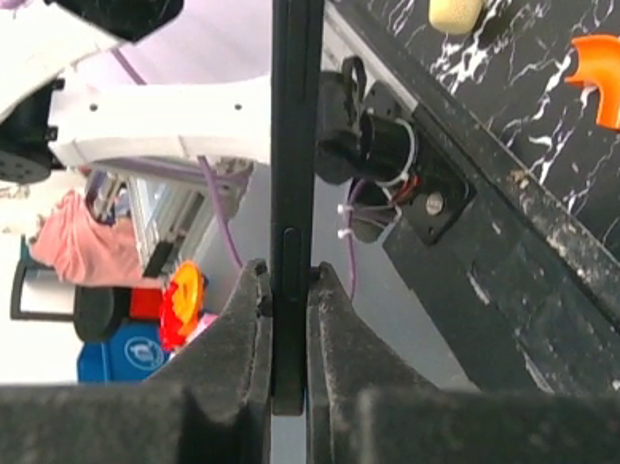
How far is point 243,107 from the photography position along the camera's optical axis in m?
0.51

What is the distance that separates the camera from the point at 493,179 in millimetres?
523

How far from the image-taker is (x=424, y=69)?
0.61m

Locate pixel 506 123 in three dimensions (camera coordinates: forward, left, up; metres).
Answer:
(0.511, -0.161, 0.089)

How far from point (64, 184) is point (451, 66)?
112.1cm

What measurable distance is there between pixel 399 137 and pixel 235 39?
332mm

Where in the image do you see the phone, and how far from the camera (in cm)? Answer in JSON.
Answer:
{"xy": [292, 93], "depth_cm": 9.9}

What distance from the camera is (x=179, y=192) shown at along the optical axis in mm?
1060

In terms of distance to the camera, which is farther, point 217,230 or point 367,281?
point 217,230

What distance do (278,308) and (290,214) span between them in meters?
0.02

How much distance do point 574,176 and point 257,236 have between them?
48.2 cm

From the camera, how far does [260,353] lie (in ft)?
0.30

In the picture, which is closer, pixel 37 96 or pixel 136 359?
pixel 37 96

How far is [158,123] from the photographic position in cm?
51.0

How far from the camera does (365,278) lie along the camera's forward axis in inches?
25.01

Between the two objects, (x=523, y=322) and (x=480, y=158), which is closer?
(x=523, y=322)

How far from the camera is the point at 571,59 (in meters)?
0.47

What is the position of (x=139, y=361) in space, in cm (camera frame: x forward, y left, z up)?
(234.6, 63.6, -47.8)
